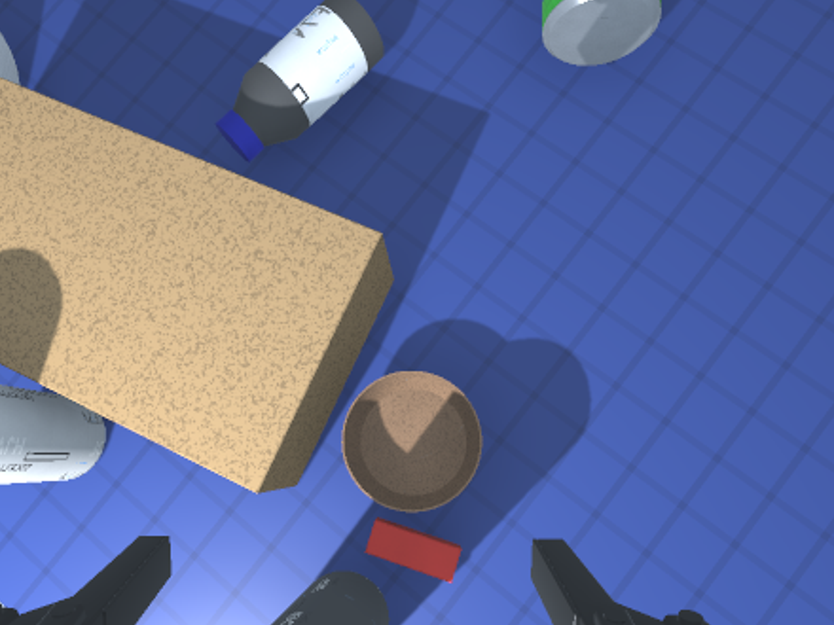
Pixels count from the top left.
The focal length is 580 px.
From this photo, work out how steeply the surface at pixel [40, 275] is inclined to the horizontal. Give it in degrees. 0
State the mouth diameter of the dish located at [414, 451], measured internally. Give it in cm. 7
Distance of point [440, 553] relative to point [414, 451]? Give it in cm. 6
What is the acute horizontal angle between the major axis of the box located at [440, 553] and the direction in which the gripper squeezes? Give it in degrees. 17
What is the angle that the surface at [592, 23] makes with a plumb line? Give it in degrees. 0
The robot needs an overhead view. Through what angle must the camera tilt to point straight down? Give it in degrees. 14
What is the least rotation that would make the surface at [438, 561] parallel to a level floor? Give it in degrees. 0
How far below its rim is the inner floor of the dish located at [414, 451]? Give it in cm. 3
